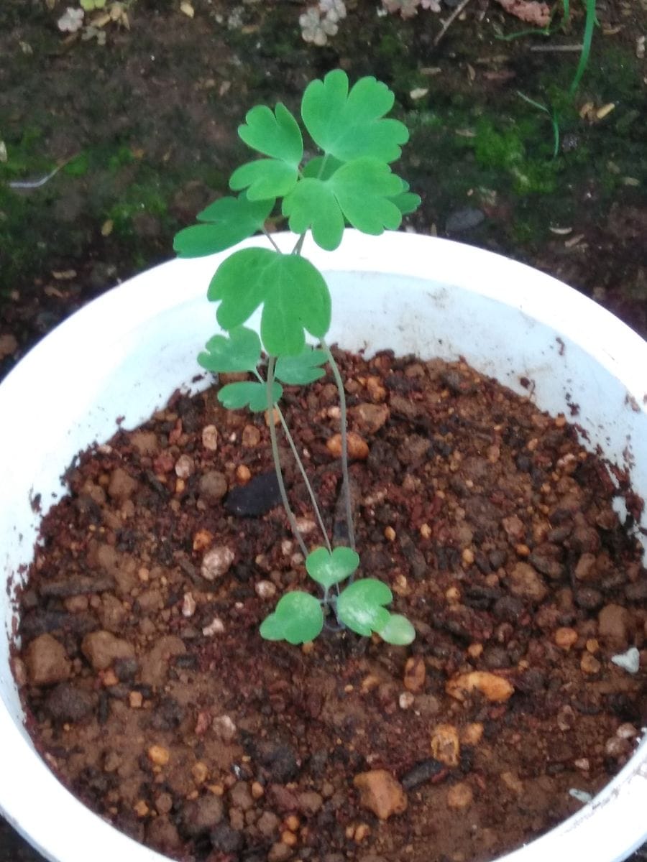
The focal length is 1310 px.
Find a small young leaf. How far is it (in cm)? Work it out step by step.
Pixel: (276, 296)
Edge pixels: (216, 270), (328, 325)
Size in pixels = √((328 − 216)² + (325 − 270)²) = 125 px
Real size ≈ 2.4 cm
Distance = focal length × real size ÷ size in pixels = 1310 × 2.4 ÷ 125 = 25.2 cm
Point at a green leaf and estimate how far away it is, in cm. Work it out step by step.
Pixel: (346, 200)
Edge pixels: (284, 214), (401, 188)
Size in pixels = √((401 − 284)² + (214 − 188)²) = 120 px
Real size ≈ 2.3 cm
Distance = focal length × real size ÷ size in pixels = 1310 × 2.3 ÷ 120 = 25.1 cm
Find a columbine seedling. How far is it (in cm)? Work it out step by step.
Pixel: (303, 302)
Edge pixels: (308, 87), (308, 638)
Size in pixels = 638 − 87 = 551 px
Real size ≈ 10.9 cm
Distance = focal length × real size ÷ size in pixels = 1310 × 10.9 ÷ 551 = 25.9 cm
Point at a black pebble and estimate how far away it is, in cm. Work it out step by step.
Pixel: (254, 496)
Edge pixels: (227, 510), (277, 484)
Size in pixels = √((277 − 227)² + (510 − 484)²) = 56 px
Real size ≈ 1.4 cm
Distance = focal length × real size ÷ size in pixels = 1310 × 1.4 ÷ 56 = 32.7 cm
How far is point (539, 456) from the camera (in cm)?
33.7
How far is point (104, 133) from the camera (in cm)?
43.6
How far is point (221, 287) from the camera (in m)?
0.256
